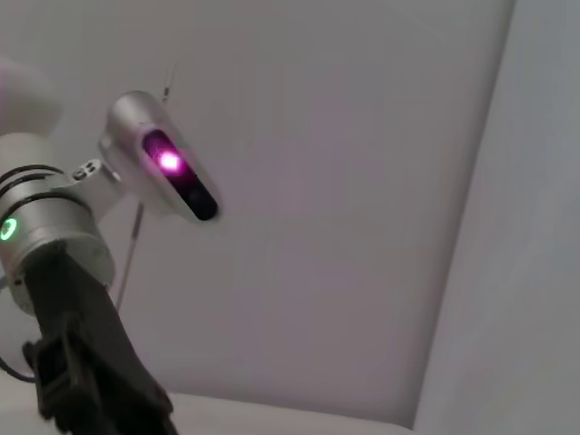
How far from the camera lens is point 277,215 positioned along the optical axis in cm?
81.5

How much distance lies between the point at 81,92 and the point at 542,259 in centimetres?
50.7

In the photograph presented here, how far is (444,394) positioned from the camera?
0.856 m

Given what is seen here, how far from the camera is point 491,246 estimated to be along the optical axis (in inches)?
32.01

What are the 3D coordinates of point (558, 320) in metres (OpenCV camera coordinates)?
(0.264, 0.101, 0.699)

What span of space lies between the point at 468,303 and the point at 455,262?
0.193 ft

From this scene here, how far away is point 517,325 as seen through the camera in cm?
75.4

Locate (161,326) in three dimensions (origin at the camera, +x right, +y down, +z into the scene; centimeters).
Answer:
(-14.4, 12.2, 81.4)

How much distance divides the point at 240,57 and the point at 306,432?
1.393 ft

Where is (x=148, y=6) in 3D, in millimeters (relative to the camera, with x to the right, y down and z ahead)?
(-146, -219, 740)

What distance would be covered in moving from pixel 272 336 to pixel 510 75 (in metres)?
0.415

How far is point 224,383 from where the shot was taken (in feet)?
2.766

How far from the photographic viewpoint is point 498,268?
2.613 feet

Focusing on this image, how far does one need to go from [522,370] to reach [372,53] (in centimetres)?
38.0

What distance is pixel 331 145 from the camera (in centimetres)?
81.1

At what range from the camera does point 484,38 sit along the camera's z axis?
0.828m

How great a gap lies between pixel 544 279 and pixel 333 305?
24.7 centimetres

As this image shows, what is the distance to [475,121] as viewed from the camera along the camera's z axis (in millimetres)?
850
